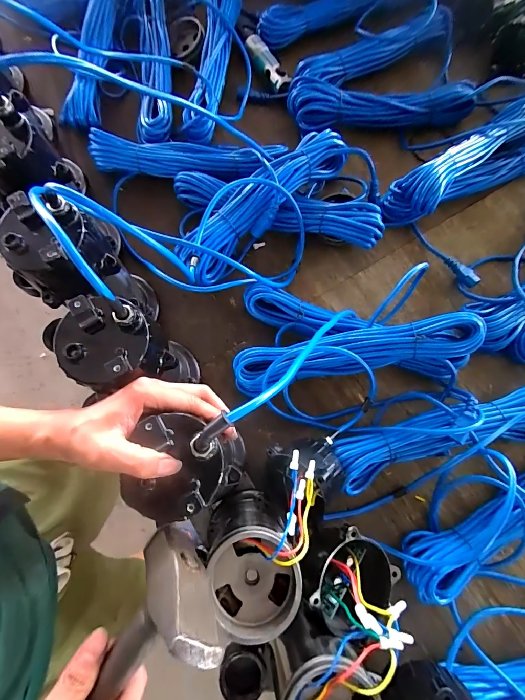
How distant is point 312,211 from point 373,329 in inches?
8.83

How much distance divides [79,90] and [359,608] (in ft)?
2.95

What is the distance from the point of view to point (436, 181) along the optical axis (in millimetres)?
523

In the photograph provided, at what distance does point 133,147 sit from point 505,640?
92.9 centimetres

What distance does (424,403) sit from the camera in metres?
0.53

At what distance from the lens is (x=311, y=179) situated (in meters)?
0.59

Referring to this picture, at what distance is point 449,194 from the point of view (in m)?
0.61

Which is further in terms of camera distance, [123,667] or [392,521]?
[392,521]

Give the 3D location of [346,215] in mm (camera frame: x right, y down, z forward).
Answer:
(132, -211, 534)

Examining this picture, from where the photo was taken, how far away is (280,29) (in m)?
0.72

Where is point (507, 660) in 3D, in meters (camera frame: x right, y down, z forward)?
(0.325, 0.410, 0.450)

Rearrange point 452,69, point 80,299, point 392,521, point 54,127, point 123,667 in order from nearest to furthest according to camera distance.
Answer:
1. point 123,667
2. point 80,299
3. point 392,521
4. point 54,127
5. point 452,69

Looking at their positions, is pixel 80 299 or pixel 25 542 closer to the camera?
pixel 80 299

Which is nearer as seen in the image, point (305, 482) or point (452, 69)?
point (305, 482)

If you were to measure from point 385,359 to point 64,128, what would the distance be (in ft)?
2.32

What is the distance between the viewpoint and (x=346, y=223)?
533 mm

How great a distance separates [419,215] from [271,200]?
247mm

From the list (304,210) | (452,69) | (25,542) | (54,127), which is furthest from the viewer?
(452,69)

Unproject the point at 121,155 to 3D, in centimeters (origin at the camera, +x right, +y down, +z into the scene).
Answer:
(-24.4, -33.5, 58.7)

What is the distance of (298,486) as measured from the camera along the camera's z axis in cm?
38.2

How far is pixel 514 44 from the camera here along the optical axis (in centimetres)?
66.6

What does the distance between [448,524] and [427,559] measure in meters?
0.08

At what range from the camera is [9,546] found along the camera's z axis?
35.7 cm
